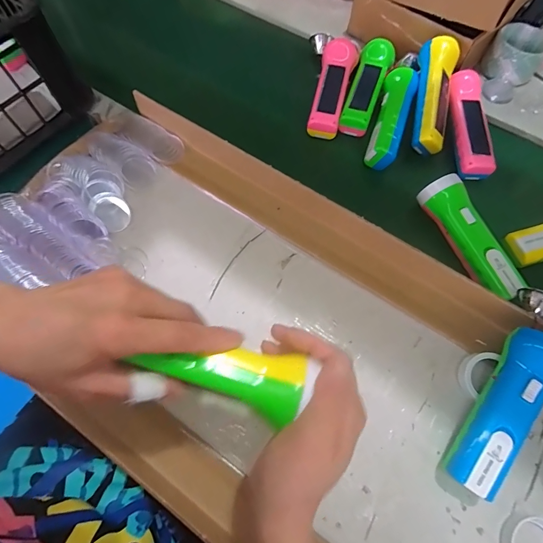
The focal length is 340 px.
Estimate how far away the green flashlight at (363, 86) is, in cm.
51.1
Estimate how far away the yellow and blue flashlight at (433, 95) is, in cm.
48.2
